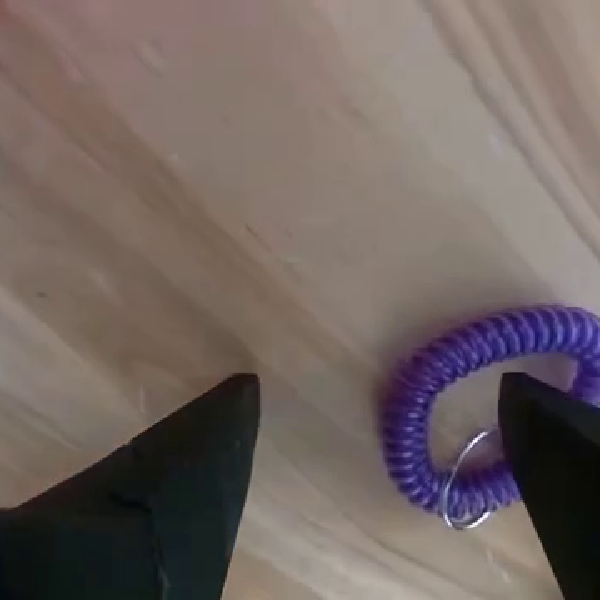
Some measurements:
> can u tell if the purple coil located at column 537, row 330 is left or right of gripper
Going by the photo, right.
